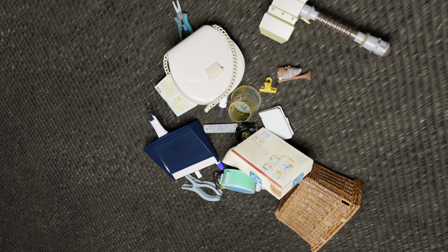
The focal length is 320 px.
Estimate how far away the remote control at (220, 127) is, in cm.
111.7
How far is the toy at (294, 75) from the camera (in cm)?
95.2
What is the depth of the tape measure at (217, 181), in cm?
120.1
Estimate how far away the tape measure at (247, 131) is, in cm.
107.7
